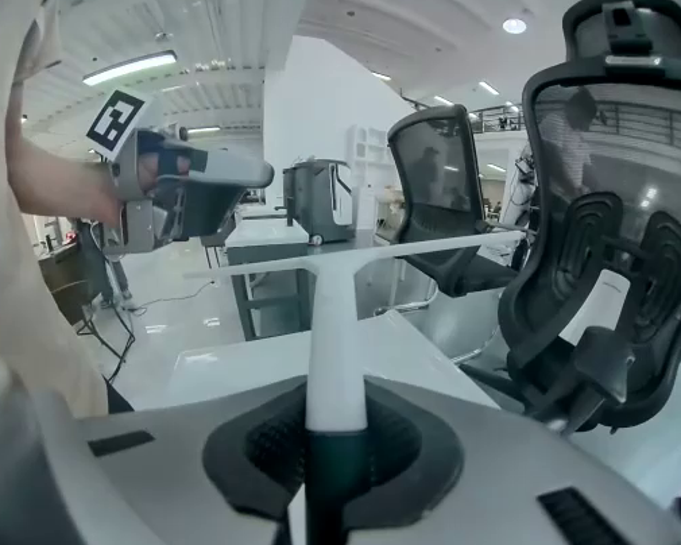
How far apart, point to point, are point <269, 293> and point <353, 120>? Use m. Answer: Just about 3.61 metres.
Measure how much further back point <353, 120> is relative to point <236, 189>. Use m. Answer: 3.03 metres behind.
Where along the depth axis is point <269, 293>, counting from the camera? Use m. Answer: About 1.16 metres.
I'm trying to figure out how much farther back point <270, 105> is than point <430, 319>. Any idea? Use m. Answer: Roughly 1.00 metres.
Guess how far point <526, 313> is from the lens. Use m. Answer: Looks like 0.39 metres.
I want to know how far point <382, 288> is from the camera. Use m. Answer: It's about 1.61 metres away.
